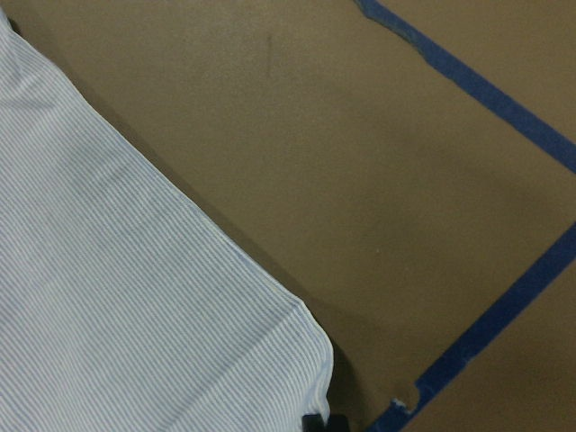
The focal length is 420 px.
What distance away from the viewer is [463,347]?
180mm

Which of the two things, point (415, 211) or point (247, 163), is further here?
point (247, 163)

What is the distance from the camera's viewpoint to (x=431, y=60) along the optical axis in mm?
201

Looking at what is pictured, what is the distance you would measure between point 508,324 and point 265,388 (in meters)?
0.11

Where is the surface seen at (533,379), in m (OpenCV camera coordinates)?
(0.101, 0.068, 0.171)

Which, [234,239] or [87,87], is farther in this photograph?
[87,87]

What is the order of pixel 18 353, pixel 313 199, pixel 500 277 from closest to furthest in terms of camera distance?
pixel 500 277 → pixel 313 199 → pixel 18 353

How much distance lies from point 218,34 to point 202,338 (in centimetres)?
16.7

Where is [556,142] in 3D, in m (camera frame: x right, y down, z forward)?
(0.117, -0.032, 0.181)

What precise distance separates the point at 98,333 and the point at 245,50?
0.571 feet

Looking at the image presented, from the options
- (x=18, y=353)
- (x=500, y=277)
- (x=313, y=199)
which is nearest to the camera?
(x=500, y=277)

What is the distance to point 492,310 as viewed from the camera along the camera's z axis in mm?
179

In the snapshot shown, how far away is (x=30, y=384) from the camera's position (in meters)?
0.23

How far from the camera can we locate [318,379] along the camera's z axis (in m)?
0.18

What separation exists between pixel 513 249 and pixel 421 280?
0.134ft

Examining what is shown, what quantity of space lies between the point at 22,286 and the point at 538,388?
0.889 feet

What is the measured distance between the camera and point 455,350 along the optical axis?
0.18 m

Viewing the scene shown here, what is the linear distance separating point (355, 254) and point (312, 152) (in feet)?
0.18

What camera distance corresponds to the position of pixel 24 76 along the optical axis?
26.9 cm

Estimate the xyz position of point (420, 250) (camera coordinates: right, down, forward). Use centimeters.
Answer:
(6.0, 1.6, 19.1)

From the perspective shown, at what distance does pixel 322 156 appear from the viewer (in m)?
0.21

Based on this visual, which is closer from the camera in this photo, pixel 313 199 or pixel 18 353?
pixel 313 199

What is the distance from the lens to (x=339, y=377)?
0.19 metres
